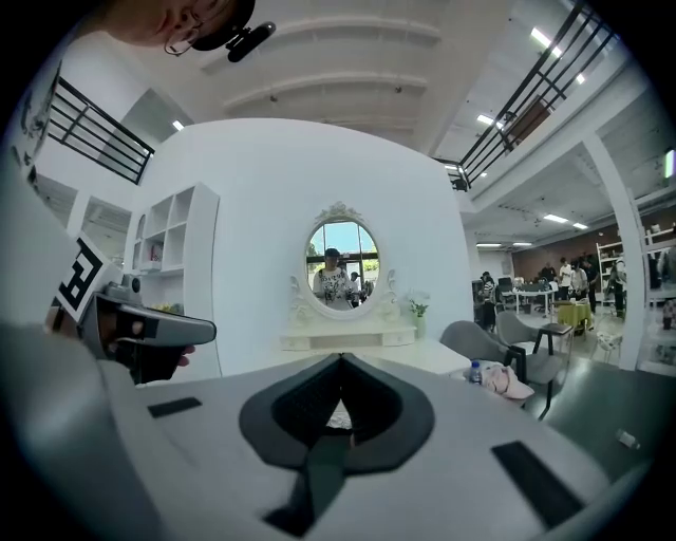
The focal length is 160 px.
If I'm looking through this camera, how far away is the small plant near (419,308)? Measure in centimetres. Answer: It's 83 cm away.
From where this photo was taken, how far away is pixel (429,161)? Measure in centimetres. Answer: Depth: 104 cm.
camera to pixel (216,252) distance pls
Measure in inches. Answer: The depth is 38 in.
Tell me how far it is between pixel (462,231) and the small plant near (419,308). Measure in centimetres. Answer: roughly 70 cm
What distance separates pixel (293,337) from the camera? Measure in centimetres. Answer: Around 79 cm.
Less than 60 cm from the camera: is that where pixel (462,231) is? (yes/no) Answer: no
